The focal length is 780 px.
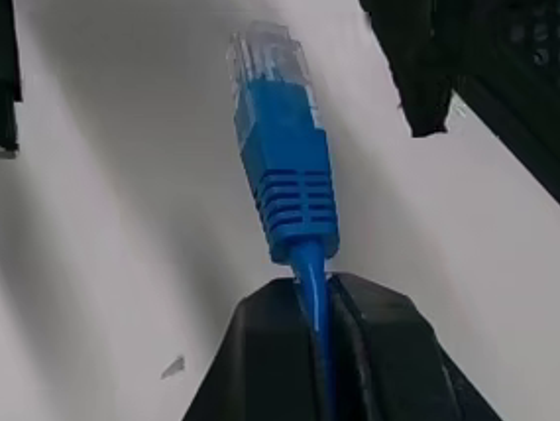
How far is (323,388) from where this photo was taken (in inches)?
2.86

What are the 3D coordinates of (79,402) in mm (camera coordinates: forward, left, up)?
(152, 40, -38)

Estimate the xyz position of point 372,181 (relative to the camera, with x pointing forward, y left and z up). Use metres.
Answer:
(0.224, -0.026, 0.008)

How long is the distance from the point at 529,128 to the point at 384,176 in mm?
52

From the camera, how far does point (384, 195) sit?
223 mm

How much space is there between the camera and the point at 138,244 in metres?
0.178

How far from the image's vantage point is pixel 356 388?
74mm

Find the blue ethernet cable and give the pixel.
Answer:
(281,164)

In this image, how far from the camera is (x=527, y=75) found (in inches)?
9.44

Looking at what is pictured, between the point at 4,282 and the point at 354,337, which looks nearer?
the point at 354,337

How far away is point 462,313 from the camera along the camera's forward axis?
0.209m

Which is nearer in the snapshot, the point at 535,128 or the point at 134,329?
the point at 134,329

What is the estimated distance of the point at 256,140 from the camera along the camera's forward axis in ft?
0.366

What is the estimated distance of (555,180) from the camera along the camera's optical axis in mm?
244

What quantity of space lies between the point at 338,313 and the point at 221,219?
108 millimetres

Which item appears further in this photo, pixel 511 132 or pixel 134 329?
pixel 511 132

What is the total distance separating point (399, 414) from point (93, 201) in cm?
12.5
